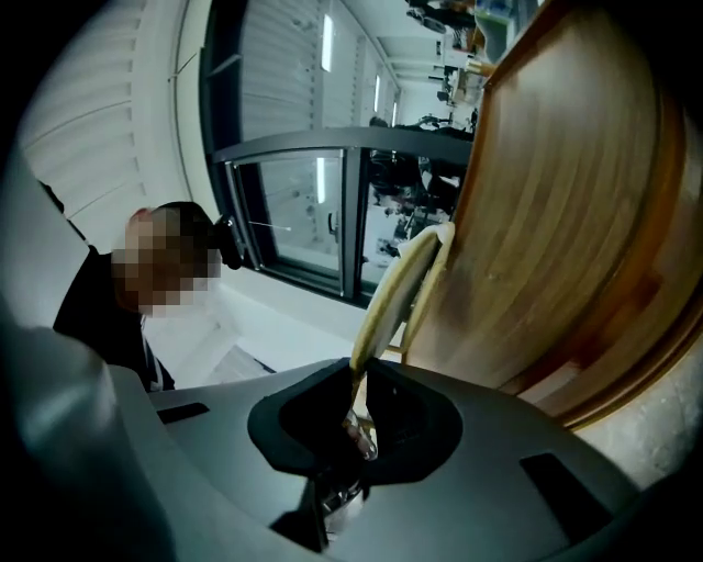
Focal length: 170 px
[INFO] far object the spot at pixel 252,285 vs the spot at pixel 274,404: spot at pixel 252,285
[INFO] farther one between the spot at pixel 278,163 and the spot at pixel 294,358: spot at pixel 294,358
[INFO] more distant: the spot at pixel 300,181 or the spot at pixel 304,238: spot at pixel 304,238
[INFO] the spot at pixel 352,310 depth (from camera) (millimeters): 1057
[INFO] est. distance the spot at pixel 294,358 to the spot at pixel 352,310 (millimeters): 1048
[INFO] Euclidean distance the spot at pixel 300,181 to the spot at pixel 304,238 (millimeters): 388
